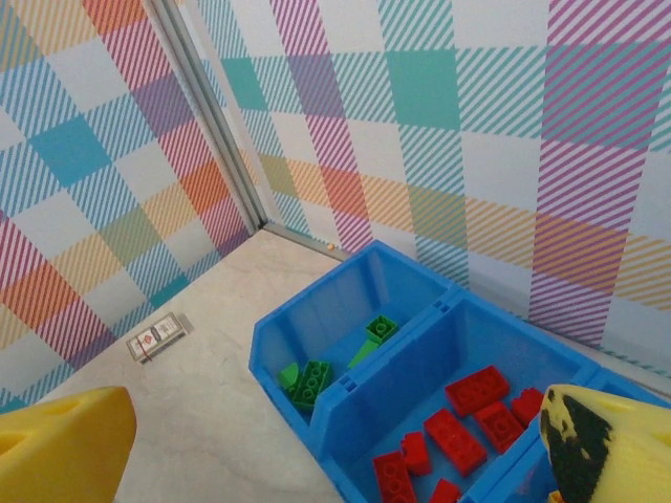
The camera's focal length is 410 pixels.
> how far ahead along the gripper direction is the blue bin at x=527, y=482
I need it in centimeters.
About 14.1 cm.
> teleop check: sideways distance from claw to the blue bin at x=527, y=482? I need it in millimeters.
Right by 153 mm.
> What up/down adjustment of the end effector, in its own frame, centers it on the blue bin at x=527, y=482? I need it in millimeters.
Down by 231 mm.
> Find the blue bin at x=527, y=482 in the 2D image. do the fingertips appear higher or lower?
Higher.
